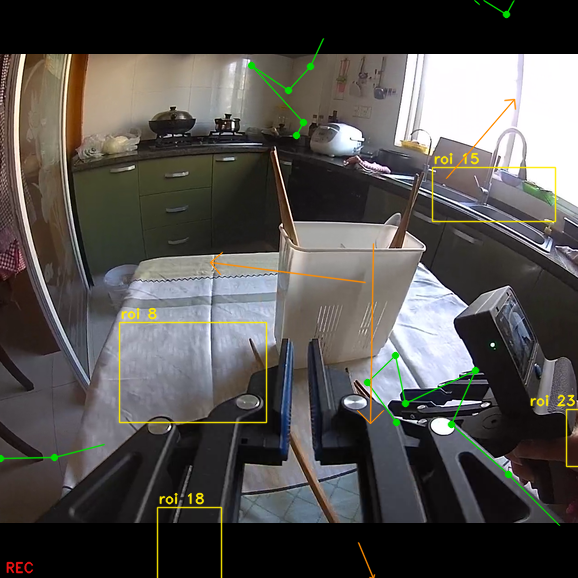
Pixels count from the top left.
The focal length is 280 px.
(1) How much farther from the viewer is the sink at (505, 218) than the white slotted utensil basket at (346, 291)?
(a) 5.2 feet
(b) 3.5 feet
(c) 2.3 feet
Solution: c
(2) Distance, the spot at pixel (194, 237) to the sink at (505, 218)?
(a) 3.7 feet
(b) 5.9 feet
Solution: b
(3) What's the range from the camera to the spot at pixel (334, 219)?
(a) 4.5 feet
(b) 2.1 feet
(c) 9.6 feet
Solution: a
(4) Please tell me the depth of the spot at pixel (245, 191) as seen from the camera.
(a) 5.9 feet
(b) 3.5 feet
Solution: a
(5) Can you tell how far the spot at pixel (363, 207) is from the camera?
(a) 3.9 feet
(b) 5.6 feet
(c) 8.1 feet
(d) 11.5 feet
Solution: a
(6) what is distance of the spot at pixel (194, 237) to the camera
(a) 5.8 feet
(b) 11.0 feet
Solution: a
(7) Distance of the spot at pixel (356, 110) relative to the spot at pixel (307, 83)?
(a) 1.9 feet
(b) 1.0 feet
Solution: a
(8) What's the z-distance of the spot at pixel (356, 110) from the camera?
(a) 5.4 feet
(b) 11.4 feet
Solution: a
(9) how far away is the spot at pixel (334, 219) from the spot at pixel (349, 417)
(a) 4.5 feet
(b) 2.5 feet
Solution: a
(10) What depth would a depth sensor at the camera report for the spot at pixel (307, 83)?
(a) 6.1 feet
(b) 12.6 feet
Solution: a
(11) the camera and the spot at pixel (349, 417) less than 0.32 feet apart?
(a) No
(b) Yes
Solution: b
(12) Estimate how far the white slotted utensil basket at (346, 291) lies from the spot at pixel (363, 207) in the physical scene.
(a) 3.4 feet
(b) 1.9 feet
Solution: a
